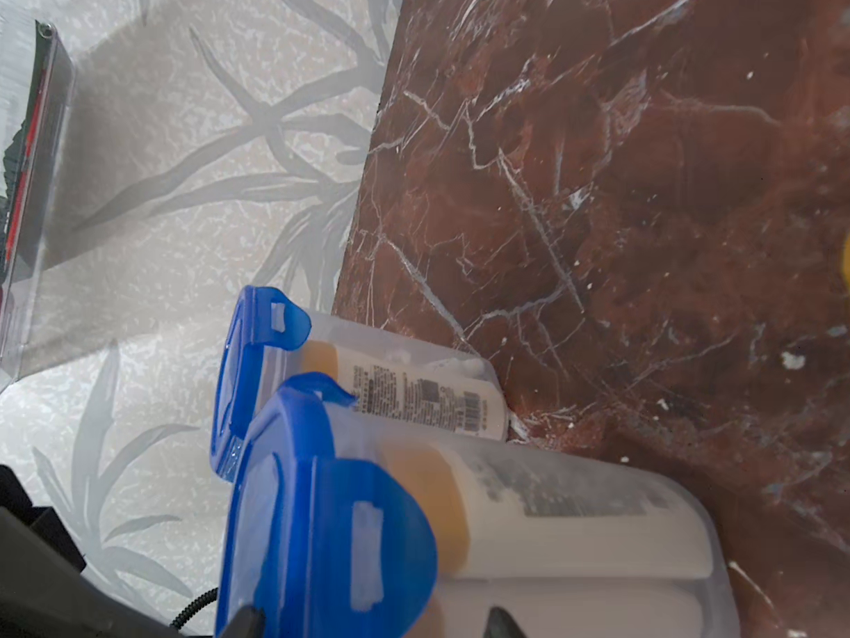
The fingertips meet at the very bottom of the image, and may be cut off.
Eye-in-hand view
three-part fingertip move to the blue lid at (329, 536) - left: 8 millimetres, then up: 19 millimetres, then forward: 4 millimetres
